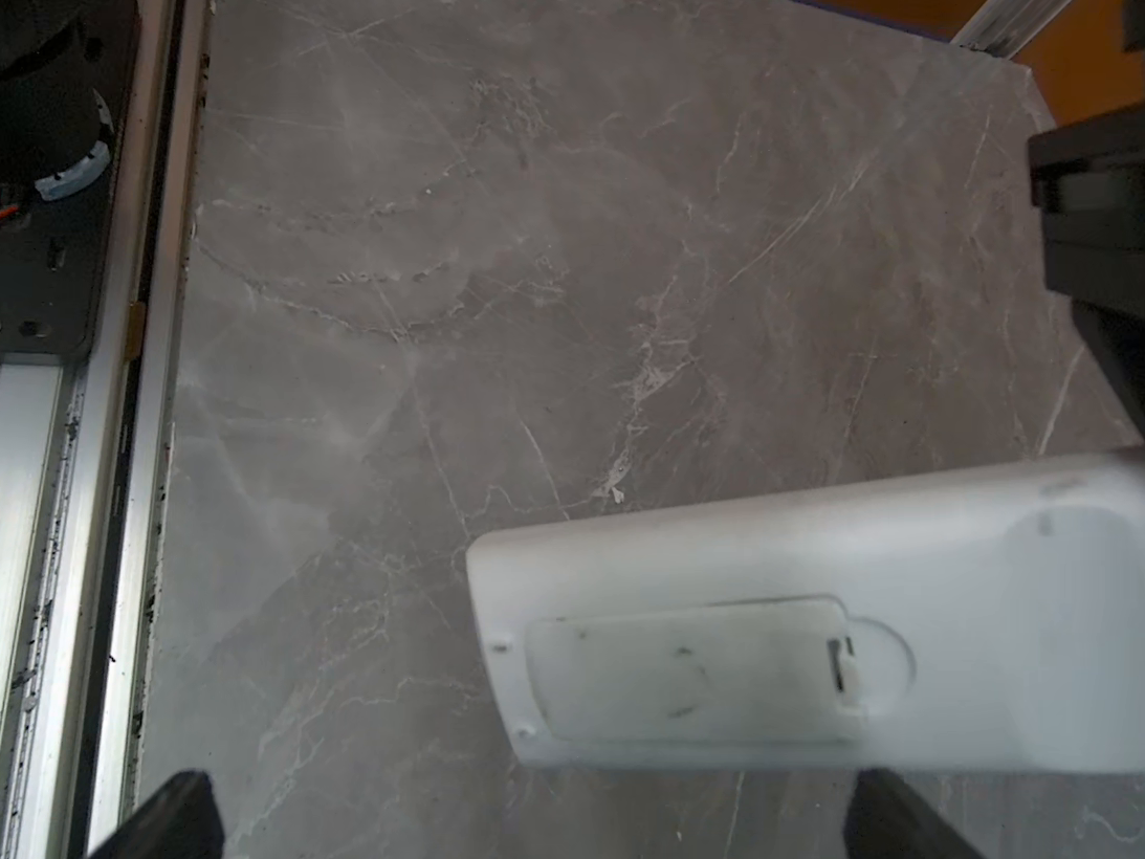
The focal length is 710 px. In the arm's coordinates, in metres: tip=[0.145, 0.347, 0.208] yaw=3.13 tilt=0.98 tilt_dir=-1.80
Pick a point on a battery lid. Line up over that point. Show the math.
Battery lid: at (696, 665)
Spot straight below the gripper: (368, 800)
Offset right in the picture ≈ 0.035 m
Offset up in the picture ≈ 0.020 m
Picture right, in the arm's axes = (cos(yaw), sin(yaw)) = (cos(3.13), sin(3.13)) = (-1.000, 0.012)
Picture up, in the arm's axes = (-sin(yaw), cos(yaw)) = (-0.012, -1.000)
Move = offset right × picture right + offset up × picture up = 0.035 × (-1.000, 0.012) + 0.020 × (-0.012, -1.000) = (-0.035, -0.020) m
Goal = tip + move = (0.145, 0.347) + (-0.035, -0.020) = (0.110, 0.327) m
Length of the move = √((-0.035)² + (-0.020)²) = 0.040 m
Lined up before the move (within 0.02 m)? 0.040 ≥ 0.02, so no
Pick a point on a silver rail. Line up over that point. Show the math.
Silver rail: at (30, 557)
Spot straight below the gripper: (368, 800)
Offset right in the picture ≈ -0.129 m
Offset up in the picture ≈ 0.075 m
Picture right, in the arm's axes = (cos(yaw), sin(yaw)) = (cos(3.13), sin(3.13)) = (-1.000, 0.012)
Picture up, in the arm's axes = (-sin(yaw), cos(yaw)) = (-0.012, -1.000)
Move = offset right × picture right + offset up × picture up = -0.129 × (-1.000, 0.012) + 0.075 × (-0.012, -1.000) = (0.128, -0.077) m
Goal = tip + move = (0.145, 0.347) + (0.128, -0.077) = (0.273, 0.270) m
Length of the move = √(0.128² + (-0.077)²) = 0.149 m
Lined up before the move (within 0.02 m)? 0.149 ≥ 0.02, so no
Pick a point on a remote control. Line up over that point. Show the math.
Remote control: at (1033, 578)
Spot straight below the gripper: (368, 800)
Offset right in the picture ≈ 0.073 m
Offset up in the picture ≈ 0.029 m
Picture right, in the arm's axes = (cos(yaw), sin(yaw)) = (cos(3.13), sin(3.13)) = (-1.000, 0.012)
Picture up, in the arm's axes = (-sin(yaw), cos(yaw)) = (-0.012, -1.000)
Move = offset right × picture right + offset up × picture up = 0.073 × (-1.000, 0.012) + 0.029 × (-0.012, -1.000) = (-0.073, -0.028) m
Goal = tip + move = (0.145, 0.347) + (-0.073, -0.028) = (0.072, 0.319) m
Length of the move = √((-0.073)² + (-0.028)²) = 0.078 m
Lined up before the move (within 0.02 m)? 0.078 ≥ 0.02, so no
